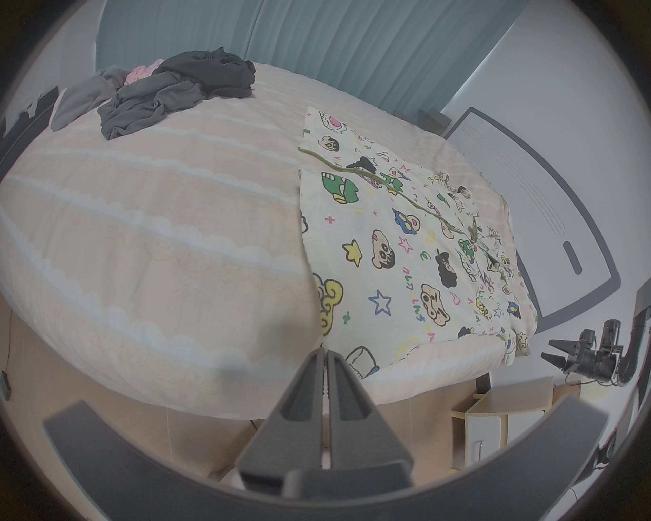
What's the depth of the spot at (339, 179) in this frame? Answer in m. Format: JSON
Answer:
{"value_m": 0.191}
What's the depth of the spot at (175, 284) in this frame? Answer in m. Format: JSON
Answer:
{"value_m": 0.098}
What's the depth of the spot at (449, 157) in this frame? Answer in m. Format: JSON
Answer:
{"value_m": 0.622}
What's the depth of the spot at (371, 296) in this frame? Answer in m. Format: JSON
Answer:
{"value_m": 0.133}
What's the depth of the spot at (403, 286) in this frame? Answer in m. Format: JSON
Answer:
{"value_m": 0.162}
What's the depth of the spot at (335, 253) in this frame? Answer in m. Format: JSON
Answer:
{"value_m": 0.136}
